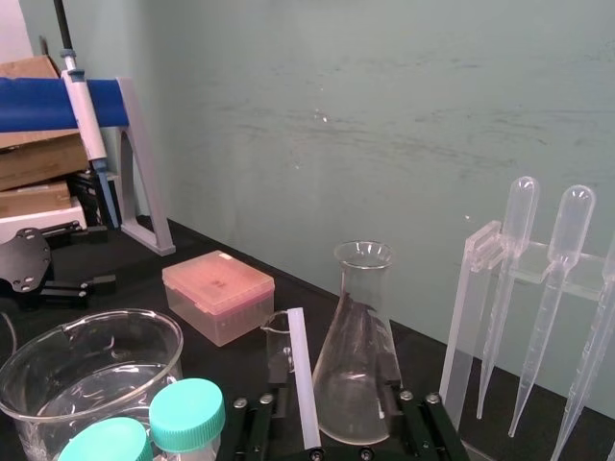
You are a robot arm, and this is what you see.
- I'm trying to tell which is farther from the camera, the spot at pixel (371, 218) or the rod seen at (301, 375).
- My answer is the spot at pixel (371, 218).
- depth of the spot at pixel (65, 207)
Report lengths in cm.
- About 154.1 centimetres.
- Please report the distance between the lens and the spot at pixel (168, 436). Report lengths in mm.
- The camera is 163 millimetres from the spot at pixel (168, 436).
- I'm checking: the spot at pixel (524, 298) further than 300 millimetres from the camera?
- yes
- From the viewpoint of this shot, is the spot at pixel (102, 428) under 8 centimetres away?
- no
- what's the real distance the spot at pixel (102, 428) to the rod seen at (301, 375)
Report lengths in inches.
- approx 3.6 inches
